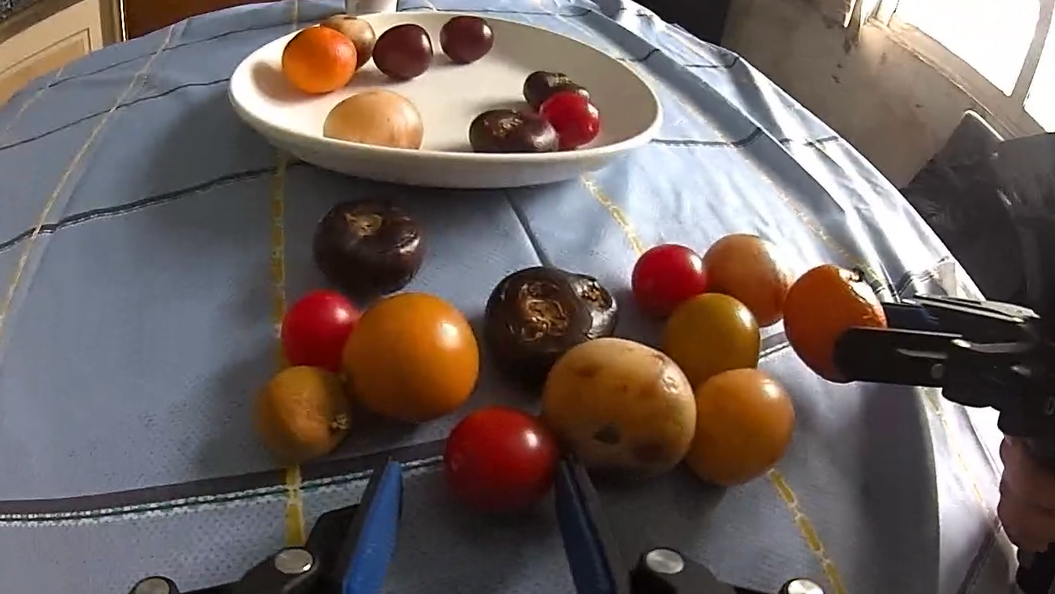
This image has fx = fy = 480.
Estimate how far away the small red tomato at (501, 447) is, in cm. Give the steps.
Real span ~ 2.7 cm
Edge pixels: (487, 511), (511, 408)
Span in the image = sqrt((511 - 487)**2 + (511 - 408)**2) = 106 px
Distance from the camera = focal length * real span / span in the image = 480 * 2.7 / 106 = 12.2 cm
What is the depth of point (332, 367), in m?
0.142
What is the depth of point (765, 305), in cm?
16.3
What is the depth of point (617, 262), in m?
0.203
